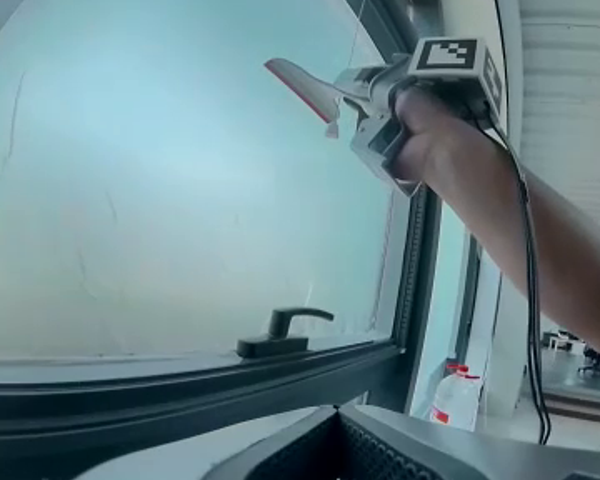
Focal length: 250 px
3D dist the spot at pixel [547, 159] to the spot at pixel [515, 180] - 278.3 cm
the squeegee depth - 34.7 cm
